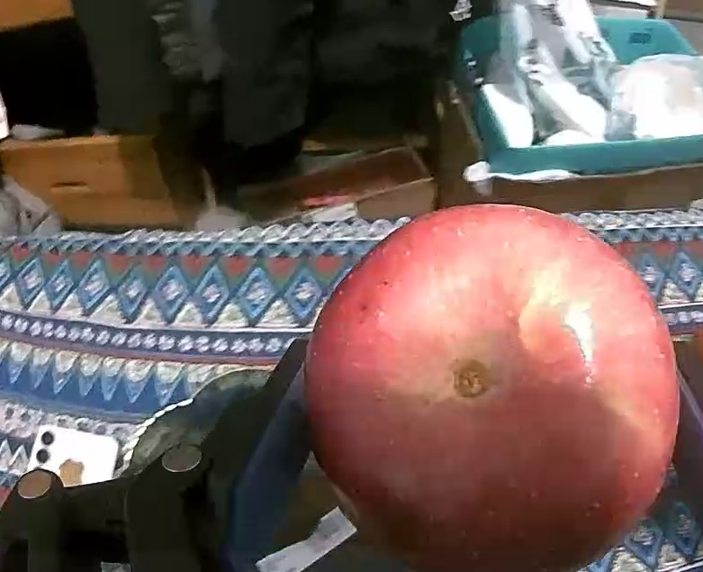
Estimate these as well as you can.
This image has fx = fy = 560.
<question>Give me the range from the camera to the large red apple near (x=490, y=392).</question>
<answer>77 mm or so.</answer>
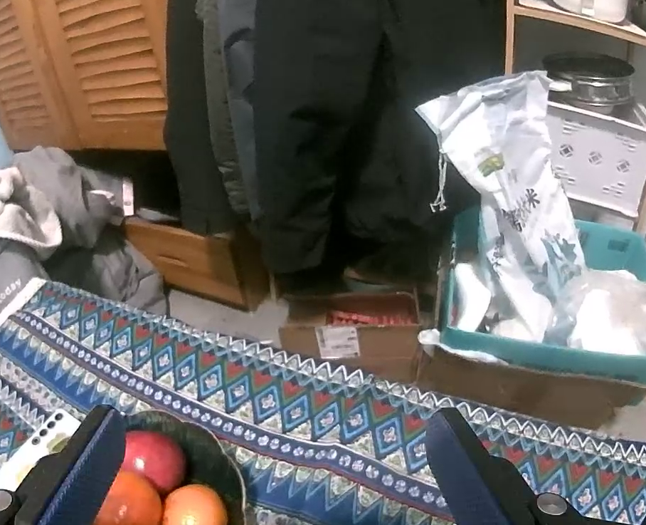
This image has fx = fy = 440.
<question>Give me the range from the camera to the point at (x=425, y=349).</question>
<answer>564 mm or so.</answer>
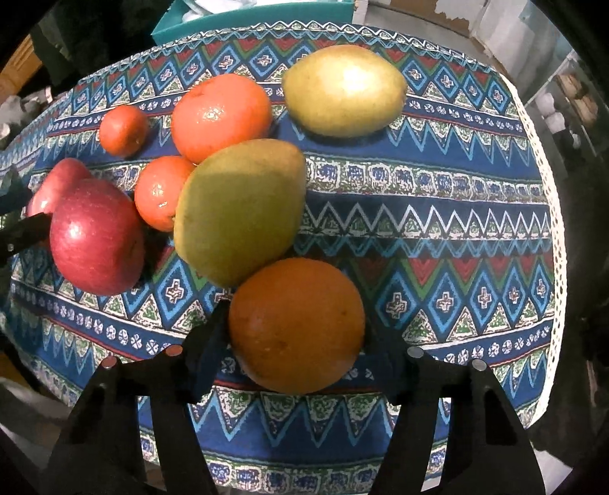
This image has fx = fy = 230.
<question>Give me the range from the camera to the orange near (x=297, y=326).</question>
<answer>83 mm or so.</answer>
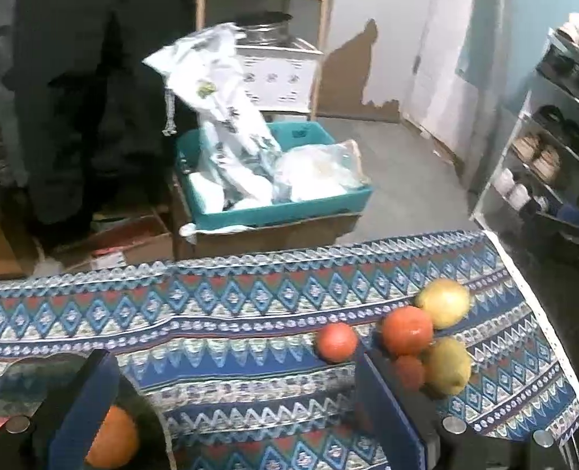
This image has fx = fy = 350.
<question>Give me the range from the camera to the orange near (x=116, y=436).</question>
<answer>231 mm or so.</answer>
